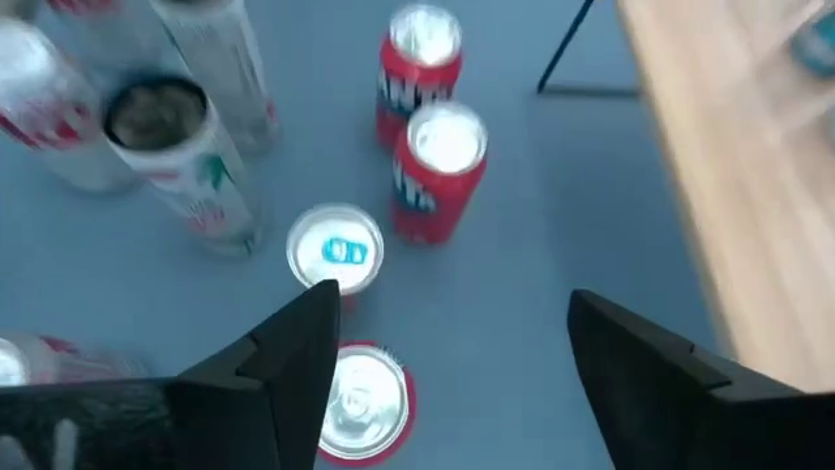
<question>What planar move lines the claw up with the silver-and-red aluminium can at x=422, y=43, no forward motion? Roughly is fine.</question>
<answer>left 0.01 metres; up 0.08 metres</answer>
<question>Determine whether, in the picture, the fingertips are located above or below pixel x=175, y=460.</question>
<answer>above</answer>
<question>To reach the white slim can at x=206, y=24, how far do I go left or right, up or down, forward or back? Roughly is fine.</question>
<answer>left 0.16 metres; up 0.09 metres; forward 0.22 metres</answer>
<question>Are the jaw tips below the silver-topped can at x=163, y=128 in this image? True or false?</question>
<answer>true</answer>
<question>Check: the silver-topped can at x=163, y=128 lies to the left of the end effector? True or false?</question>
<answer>true</answer>
